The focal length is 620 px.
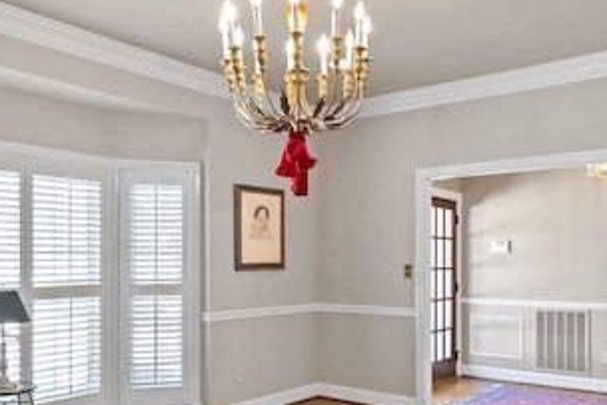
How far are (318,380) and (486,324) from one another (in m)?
2.41

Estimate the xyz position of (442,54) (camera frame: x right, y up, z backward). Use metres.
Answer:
(1.03, 1.07, -4.75)

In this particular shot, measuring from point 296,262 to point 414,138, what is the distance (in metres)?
1.62

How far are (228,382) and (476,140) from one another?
2979mm

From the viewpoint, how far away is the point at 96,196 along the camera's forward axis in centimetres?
497

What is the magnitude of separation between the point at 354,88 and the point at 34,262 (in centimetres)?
293

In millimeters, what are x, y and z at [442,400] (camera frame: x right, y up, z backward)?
(1421, -2026, -6088)

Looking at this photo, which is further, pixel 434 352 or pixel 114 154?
pixel 434 352

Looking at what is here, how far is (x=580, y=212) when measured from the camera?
6.78 metres

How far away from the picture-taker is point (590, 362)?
256 inches

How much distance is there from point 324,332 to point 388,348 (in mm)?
754

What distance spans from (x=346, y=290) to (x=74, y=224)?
2.63m

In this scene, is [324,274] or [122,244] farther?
[324,274]

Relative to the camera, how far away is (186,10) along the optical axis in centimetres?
398

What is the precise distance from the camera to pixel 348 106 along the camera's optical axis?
112 inches

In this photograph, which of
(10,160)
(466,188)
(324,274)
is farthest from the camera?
(466,188)

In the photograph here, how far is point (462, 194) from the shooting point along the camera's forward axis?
7642mm

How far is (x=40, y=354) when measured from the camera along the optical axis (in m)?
4.47

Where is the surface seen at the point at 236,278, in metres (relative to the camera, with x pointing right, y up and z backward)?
(-0.59, -0.69, -5.44)

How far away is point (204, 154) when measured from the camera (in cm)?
532

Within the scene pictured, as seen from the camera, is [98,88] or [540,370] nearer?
[98,88]

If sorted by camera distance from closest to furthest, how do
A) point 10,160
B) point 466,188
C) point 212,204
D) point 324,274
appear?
point 10,160 → point 212,204 → point 324,274 → point 466,188

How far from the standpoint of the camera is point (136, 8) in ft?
13.0
